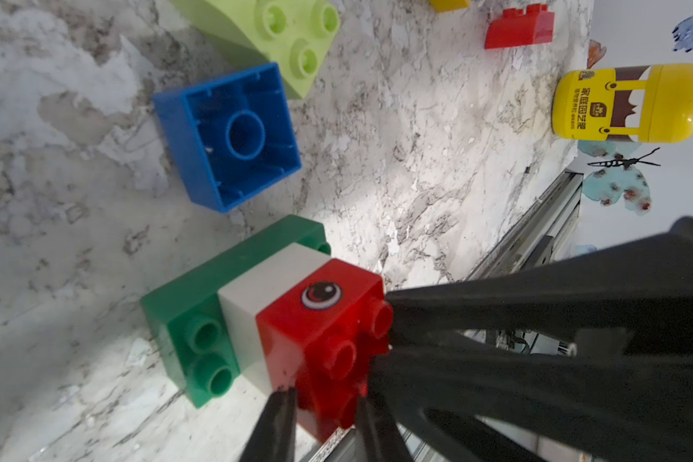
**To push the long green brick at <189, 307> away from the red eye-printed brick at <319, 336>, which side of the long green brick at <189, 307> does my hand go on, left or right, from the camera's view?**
right

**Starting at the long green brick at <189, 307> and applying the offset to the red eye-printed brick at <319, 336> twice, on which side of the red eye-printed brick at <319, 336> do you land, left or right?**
right

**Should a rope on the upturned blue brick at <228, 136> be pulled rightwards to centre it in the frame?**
yes

